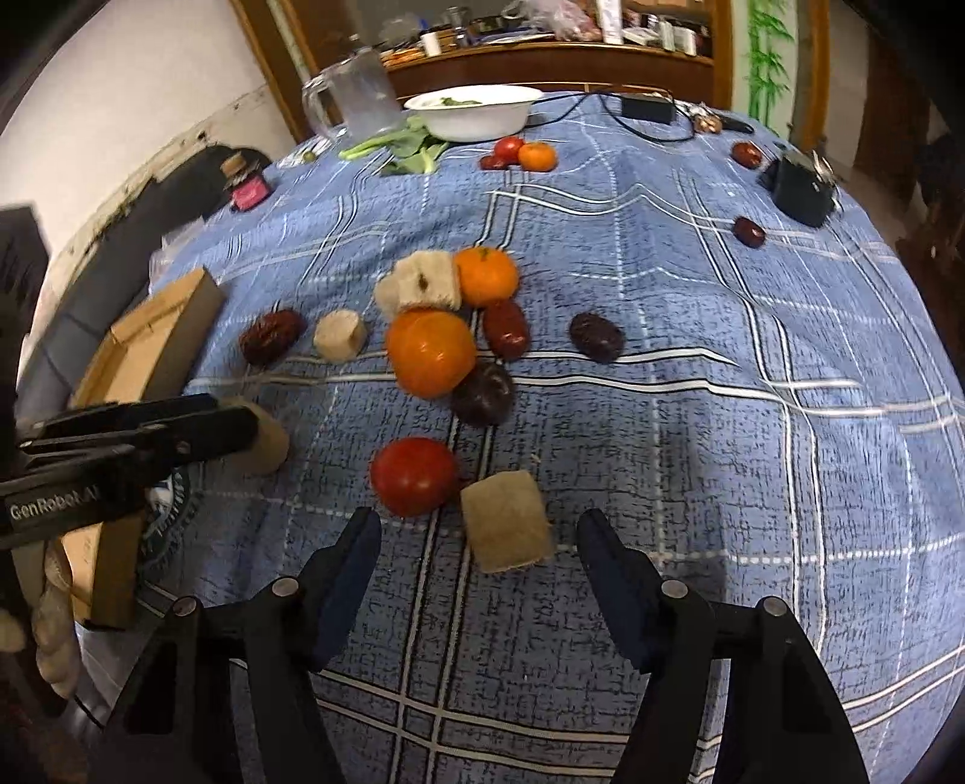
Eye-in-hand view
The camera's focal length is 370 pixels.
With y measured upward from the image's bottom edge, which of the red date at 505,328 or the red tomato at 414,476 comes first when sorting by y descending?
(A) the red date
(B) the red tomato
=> (A) the red date
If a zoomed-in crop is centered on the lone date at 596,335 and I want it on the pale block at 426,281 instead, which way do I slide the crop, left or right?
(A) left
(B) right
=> (A) left
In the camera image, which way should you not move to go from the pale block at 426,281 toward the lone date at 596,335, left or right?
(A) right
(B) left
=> (B) left
